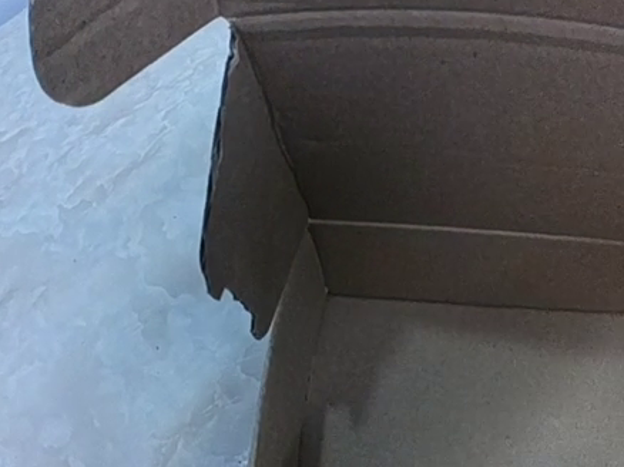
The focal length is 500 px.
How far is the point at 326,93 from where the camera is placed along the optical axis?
0.369ft

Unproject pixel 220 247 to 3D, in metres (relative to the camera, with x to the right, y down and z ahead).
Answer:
(-0.021, 0.003, 0.112)

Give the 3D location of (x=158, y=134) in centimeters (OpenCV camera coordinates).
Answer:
(-9.0, -5.8, 28.3)

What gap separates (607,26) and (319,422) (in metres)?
0.161

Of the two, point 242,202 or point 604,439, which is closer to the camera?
point 242,202

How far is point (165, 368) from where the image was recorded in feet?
0.664

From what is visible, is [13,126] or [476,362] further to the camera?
[13,126]

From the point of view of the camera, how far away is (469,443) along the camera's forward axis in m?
0.169

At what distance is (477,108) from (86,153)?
250mm

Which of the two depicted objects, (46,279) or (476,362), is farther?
(46,279)

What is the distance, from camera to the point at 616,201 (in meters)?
0.126

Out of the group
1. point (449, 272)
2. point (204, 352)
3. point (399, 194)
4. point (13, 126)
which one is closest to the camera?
point (399, 194)

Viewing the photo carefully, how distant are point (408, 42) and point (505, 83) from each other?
2.3 cm

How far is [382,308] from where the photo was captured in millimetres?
205

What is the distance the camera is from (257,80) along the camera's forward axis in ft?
0.366

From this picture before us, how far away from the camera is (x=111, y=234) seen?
0.809ft

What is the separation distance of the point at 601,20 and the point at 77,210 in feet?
0.854

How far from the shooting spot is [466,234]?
0.153m

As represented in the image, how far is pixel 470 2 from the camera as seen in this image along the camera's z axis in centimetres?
8.5

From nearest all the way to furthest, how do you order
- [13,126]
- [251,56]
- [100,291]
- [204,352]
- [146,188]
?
[251,56], [204,352], [100,291], [146,188], [13,126]

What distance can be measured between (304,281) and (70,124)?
0.739 ft

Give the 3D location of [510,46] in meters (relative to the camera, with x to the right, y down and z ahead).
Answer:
(0.040, -0.038, 0.092)

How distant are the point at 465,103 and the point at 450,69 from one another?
11 millimetres
